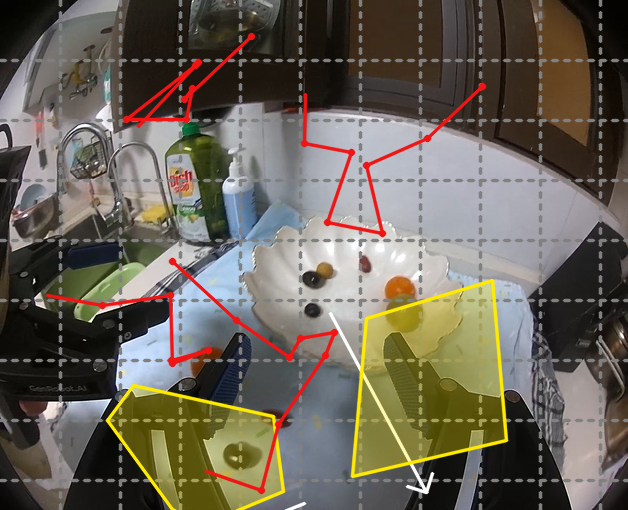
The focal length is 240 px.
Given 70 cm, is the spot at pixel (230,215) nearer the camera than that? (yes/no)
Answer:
Yes
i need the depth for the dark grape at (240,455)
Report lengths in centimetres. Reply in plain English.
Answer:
It's about 16.0 cm away.
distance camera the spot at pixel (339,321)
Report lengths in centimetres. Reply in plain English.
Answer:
That's 31.2 cm.
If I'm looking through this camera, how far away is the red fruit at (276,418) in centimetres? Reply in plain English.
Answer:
Its depth is about 20.3 cm.
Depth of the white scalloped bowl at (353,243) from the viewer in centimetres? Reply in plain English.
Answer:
Close to 40.9 cm.
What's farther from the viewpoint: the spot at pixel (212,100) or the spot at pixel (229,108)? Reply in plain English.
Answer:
The spot at pixel (229,108) is further.
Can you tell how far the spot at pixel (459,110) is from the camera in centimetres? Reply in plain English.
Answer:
Approximately 34.4 cm.
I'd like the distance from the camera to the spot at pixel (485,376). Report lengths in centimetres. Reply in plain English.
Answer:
23.7 cm.
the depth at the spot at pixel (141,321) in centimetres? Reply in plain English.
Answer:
Somewhere near 10.6 cm.
